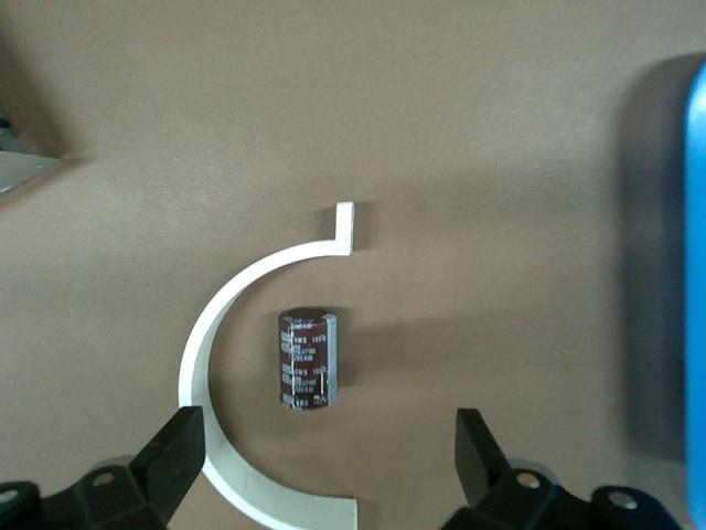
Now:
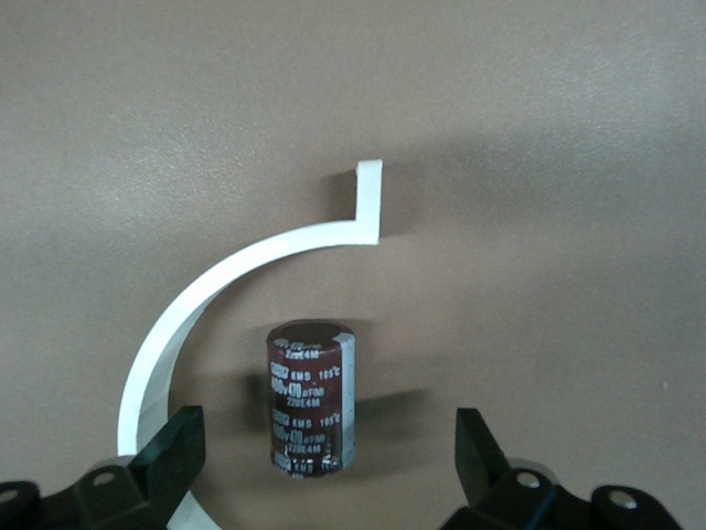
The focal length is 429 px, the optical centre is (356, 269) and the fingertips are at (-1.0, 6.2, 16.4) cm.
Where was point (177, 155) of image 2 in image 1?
[218, 195]
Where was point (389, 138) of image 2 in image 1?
[360, 185]
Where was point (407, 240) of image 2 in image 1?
[372, 252]
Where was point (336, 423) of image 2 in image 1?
[324, 372]
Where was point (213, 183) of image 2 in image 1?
[242, 215]
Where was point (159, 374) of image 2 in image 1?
[205, 346]
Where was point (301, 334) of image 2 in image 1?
[301, 314]
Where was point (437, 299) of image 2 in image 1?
[394, 292]
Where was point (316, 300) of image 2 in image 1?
[311, 293]
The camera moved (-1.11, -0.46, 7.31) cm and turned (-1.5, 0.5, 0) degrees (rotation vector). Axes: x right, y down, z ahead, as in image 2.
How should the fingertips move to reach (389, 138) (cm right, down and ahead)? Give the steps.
In image 1: (360, 185)
Lens distortion: small
Corrected for the turn = (360, 185) rotated by (1.5, -0.5, 0) degrees = (356, 173)
Shift in y = 173 - 138 = 35 px
Pixels from centre = 173 - 269 = -96 px
Depth = (focal length × move down - pixels from centre × move ahead) / shift = (429 × (-0.46) - (-96) × 7.31) / 35 = (-197.34 - (-701.76)) / 35 = 504.42 / 35 = 14.4 cm
Right of the camera = (x - centre x) × depth / focal length = (389 - 356) × 14.4 / 429 = 1.1 cm
Down from the camera = (y - centre y) × depth / focal length = (138 - 269) × 14.4 / 429 = -4.4 cm
From the fingertips = (right, down, depth) - fingertips = (1.1, -4.4, 14.4) - (-1.0, 6.2, 16.4) = (2.1, -10.6, -2.0) cm
Is that point where the fingertips would close? no
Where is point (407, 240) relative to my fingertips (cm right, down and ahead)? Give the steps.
In image 1: (372, 252)
Lens distortion: small
Corrected for the turn = (372, 252) rotated by (1.5, -0.5, 0) degrees = (368, 241)
Shift in x = 368 - 407 = -39 px
Pixels from centre = 368 - 356 = 12 px
Depth = (focal length × move right - pixels from centre × move ahead) / shift = (429 × (-1.11) - 12 × 7.31) / (-39) = (-476.19 - 87.72) / (-39) = -563.91 / (-39) = 14.5 cm
Right of the camera = (x - centre x) × depth / focal length = (407 - 356) × 14.5 / 429 = 1.7 cm
Down from the camera = (y - centre y) × depth / focal length = (240 - 269) × 14.5 / 429 = -1.0 cm
From the fingertips = (right, down, depth) - fingertips = (1.7, -1.0, 14.5) - (-1.0, 6.2, 16.4) = (2.7, -7.2, -1.9) cm
Is that point where the fingertips would close? no
